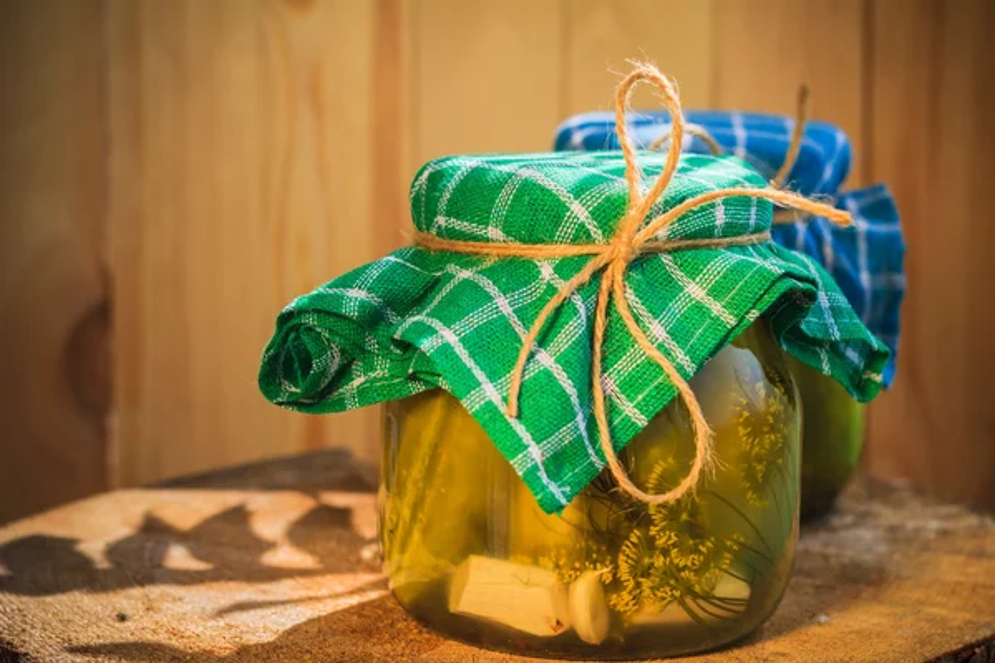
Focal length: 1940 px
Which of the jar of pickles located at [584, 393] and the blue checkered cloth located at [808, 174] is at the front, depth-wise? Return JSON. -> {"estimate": "jar of pickles"}
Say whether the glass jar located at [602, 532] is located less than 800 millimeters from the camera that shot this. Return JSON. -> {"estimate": true}
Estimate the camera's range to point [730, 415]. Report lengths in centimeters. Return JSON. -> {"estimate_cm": 47.8}
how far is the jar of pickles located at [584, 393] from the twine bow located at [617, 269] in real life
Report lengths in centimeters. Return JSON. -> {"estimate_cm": 3.1}
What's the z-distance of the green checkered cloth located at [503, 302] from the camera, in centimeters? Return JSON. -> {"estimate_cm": 46.5}
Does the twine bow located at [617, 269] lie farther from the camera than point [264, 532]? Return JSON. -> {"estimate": false}
